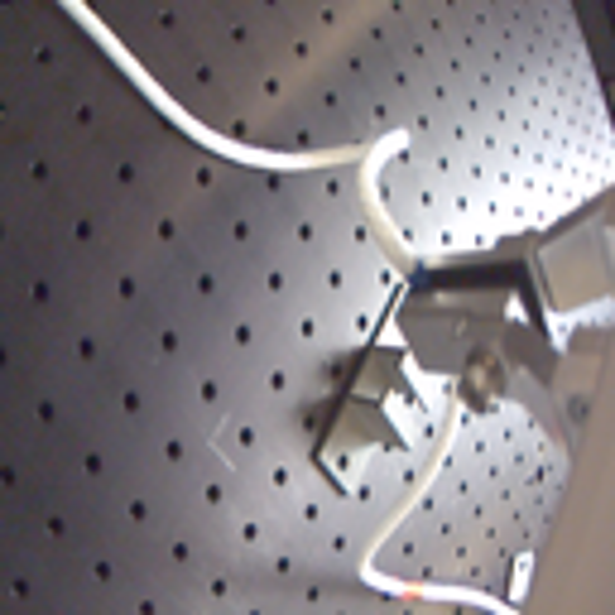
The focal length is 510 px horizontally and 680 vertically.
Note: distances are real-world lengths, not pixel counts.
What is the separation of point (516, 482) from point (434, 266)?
284 mm

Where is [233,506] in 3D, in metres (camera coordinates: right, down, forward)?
(-0.036, 0.067, 0.223)

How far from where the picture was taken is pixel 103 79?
186 millimetres

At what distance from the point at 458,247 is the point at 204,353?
6.96 inches

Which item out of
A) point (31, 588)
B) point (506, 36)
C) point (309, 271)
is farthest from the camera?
point (506, 36)

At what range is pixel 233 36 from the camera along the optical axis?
0.737 ft

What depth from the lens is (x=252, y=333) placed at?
0.747ft

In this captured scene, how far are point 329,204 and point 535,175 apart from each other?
213mm

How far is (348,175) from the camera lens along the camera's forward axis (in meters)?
0.259

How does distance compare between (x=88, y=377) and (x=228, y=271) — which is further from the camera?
(x=228, y=271)

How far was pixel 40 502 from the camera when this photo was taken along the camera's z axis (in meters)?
0.173

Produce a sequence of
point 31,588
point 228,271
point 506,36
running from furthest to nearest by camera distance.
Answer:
point 506,36 > point 228,271 > point 31,588

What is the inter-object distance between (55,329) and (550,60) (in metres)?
0.419

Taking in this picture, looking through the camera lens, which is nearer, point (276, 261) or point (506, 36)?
point (276, 261)

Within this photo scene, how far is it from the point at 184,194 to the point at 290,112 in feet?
0.209

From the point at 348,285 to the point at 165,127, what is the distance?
11.0 cm

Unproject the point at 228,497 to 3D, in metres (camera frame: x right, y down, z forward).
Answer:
(-0.038, 0.063, 0.222)

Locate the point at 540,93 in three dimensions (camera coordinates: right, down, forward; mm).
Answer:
(192, -138, 382)

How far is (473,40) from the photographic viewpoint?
326mm

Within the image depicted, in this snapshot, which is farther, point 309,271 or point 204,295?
point 309,271

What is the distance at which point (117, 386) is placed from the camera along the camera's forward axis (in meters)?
0.192

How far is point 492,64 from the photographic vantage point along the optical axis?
339 millimetres

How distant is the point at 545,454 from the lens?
38.8cm
